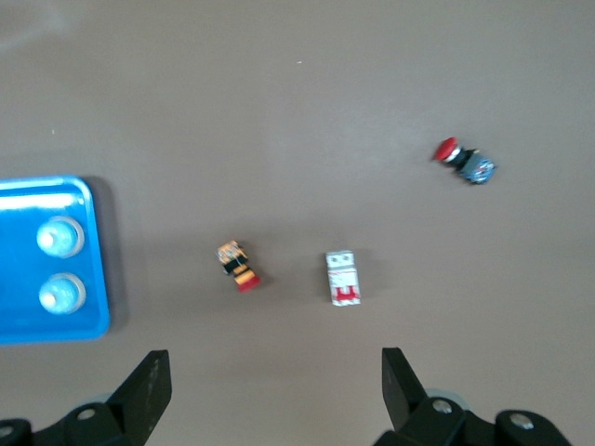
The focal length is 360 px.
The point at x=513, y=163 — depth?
533 mm

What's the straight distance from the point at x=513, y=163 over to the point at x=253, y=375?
529 mm

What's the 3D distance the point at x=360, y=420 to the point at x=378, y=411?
35 mm

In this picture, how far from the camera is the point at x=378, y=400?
589 mm

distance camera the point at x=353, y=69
530 mm

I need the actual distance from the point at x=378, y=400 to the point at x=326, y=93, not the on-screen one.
497 mm

